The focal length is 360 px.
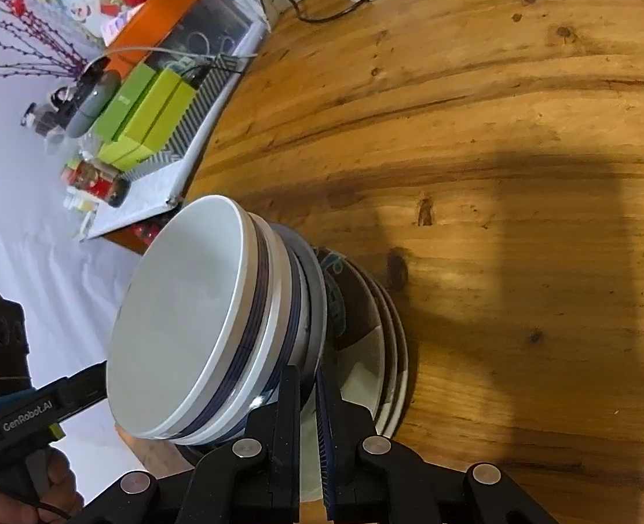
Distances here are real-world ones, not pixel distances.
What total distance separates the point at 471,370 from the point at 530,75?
0.19m

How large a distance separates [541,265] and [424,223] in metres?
0.07

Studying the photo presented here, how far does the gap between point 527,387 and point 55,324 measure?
4.000ft

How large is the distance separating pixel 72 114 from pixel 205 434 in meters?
0.65

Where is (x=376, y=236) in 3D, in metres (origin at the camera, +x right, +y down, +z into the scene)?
(0.034, -0.016, 0.218)

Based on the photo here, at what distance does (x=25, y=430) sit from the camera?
4.54 inches

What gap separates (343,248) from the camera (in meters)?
0.23

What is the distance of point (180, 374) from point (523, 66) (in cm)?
28.3

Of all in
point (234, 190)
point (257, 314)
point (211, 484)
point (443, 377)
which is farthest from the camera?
point (234, 190)

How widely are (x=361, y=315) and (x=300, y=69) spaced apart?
1.120ft

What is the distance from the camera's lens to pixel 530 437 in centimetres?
12.0

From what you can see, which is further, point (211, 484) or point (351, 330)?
point (351, 330)

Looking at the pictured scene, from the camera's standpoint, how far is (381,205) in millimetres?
226

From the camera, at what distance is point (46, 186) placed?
857 mm

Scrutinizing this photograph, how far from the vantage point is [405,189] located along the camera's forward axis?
218mm

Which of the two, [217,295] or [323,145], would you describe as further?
[323,145]

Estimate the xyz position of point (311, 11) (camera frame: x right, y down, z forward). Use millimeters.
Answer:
(-9, -399, 467)

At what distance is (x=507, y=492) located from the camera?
5.4 centimetres

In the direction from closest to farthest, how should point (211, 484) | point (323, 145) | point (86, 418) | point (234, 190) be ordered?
point (211, 484), point (323, 145), point (234, 190), point (86, 418)

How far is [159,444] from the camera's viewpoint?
280 mm

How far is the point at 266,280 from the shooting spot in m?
0.13

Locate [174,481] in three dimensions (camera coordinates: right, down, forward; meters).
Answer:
(-0.032, 0.048, 0.063)
